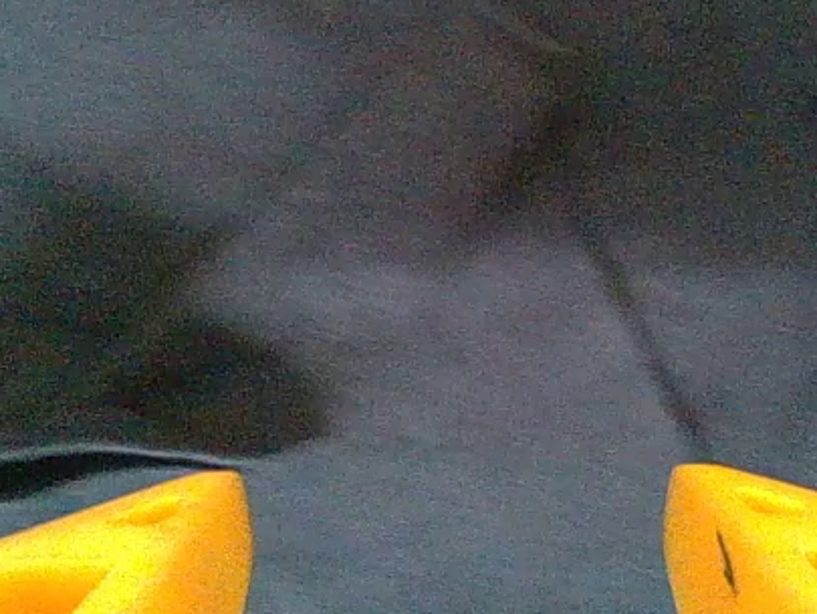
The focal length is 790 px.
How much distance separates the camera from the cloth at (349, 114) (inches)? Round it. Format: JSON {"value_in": 7}
